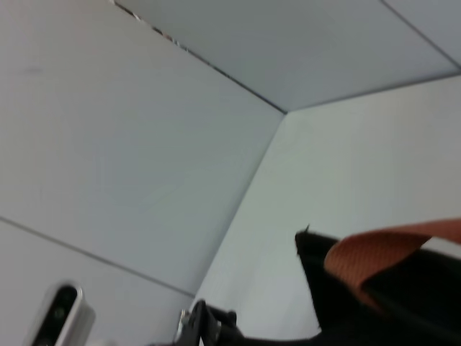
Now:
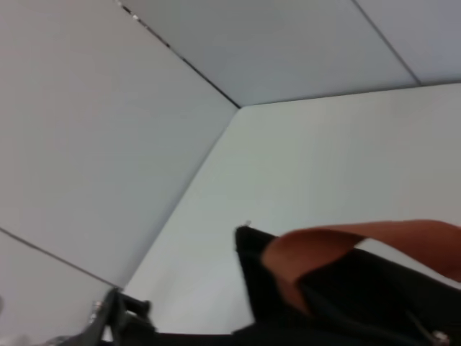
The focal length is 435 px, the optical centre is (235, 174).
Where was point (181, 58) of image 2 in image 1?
[225, 73]
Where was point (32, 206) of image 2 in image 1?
[105, 227]
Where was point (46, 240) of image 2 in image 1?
[120, 257]
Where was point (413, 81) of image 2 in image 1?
[456, 69]
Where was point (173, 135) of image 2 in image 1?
[224, 147]
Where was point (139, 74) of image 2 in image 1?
[187, 94]
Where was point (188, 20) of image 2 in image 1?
[226, 38]
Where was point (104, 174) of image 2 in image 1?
[165, 192]
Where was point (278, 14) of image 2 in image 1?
[311, 23]
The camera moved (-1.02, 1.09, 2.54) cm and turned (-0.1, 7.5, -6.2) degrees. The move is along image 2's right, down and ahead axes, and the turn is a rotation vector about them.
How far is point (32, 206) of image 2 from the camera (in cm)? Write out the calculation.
Same point in image 1: (105, 227)
Lens distortion: small
With the camera's turn undone = (105, 227) rotated by (0.1, -7.5, 6.2) degrees = (35, 211)
Disparity in y = 211 − 206 = 5 px, too small to triangulate
Estimated depth ≈ 71.8 cm
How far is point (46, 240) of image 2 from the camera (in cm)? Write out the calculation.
Same point in image 1: (120, 257)
Lens distortion: small
With the camera's turn undone = (120, 257) rotated by (0.1, -7.5, 6.2) degrees = (48, 243)
Disparity in y = 243 − 240 = 3 px, too small to triangulate
Estimated depth ≈ 73.5 cm
